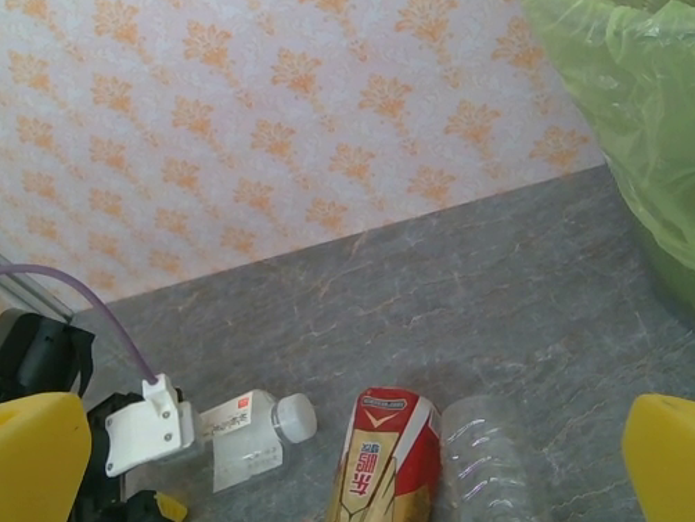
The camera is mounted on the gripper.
<question>I need to line up with the cap. How far sideways (mm)?</question>
<answer>54 mm to the left</answer>
<question>Tell me the gap between the fingertips and the bottle near x=501, y=511. Give it in mm.</question>
<answer>287 mm</answer>
<question>Along the gripper's pointing direction, would the cap lie beyond a 160 mm advance? True or false?</question>
<answer>true</answer>
